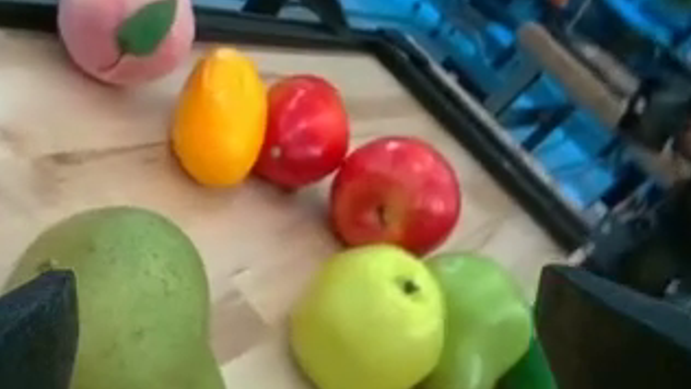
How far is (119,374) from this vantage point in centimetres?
20.3

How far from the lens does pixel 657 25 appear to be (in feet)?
11.319

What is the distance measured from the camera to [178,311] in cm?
21.8

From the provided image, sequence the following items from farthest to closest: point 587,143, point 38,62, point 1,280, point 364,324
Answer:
1. point 587,143
2. point 38,62
3. point 364,324
4. point 1,280

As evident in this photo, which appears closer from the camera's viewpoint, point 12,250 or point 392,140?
point 12,250

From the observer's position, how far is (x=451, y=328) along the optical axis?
0.392 metres

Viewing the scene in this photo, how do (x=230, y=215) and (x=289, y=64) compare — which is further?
(x=289, y=64)

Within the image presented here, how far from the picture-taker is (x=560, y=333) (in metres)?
0.106

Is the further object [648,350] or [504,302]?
[504,302]

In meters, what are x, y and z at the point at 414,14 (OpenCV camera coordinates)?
(0.443, -1.210, 4.836)

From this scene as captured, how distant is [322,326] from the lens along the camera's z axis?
0.329 m

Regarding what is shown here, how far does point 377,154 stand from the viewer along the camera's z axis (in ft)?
1.479

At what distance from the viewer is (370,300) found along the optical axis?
326mm

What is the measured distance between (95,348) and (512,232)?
1.827ft

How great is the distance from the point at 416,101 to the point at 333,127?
365 millimetres

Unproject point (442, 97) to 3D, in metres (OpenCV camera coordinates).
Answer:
(0.106, -0.110, 0.823)

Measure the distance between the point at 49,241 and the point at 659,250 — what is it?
25.67 inches

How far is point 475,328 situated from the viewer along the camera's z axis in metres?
0.389

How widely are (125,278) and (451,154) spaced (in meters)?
0.574

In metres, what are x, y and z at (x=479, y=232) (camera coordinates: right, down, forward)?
(0.115, 0.034, 0.649)

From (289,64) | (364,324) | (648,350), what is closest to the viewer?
(648,350)

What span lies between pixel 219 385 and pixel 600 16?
4.598 metres

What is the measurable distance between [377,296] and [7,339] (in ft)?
0.842
